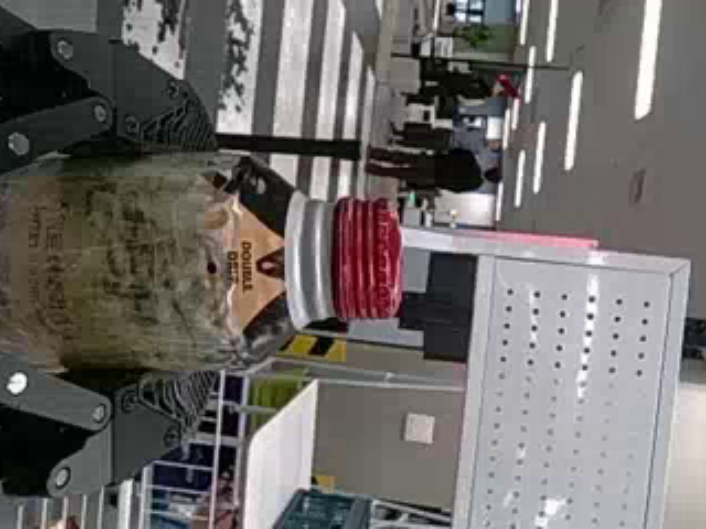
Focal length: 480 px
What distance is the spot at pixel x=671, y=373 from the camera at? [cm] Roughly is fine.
Its depth is about 41 cm.

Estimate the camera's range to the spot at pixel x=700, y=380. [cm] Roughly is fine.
The depth is 193 cm.

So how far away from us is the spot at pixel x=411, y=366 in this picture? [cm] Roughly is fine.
About 213 cm.

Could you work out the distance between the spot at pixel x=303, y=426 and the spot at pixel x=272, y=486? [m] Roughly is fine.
approx 0.25 m

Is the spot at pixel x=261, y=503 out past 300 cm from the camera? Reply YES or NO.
NO.

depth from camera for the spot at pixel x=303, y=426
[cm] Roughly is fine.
It's about 157 cm away.

